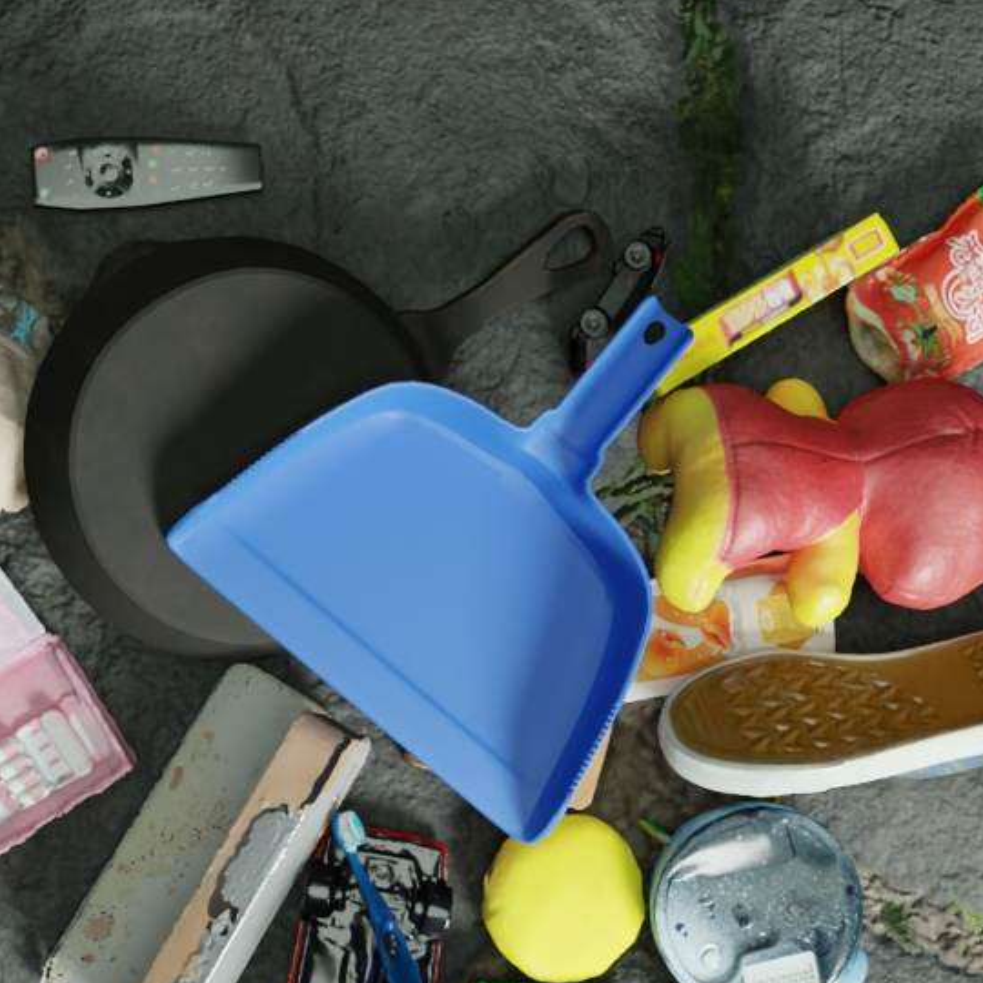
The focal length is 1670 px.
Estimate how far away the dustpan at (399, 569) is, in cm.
85.6
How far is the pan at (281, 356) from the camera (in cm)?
89.0
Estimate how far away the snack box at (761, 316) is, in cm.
91.6
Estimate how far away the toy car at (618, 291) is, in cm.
92.6
